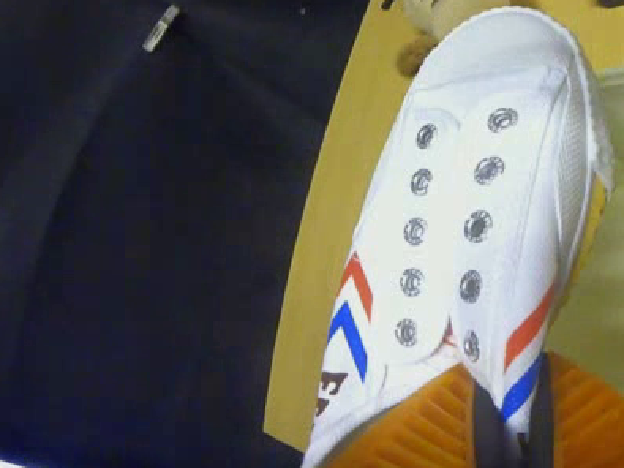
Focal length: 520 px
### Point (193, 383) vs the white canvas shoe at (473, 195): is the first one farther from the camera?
yes

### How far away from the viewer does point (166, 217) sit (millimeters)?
That's 1029 mm.

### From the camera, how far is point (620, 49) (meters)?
0.378 m from the camera.

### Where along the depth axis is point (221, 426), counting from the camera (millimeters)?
Estimated at 1023 mm.

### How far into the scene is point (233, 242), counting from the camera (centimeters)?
It's about 109.3 cm away.

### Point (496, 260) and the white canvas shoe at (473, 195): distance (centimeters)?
The distance is about 2.4 cm.

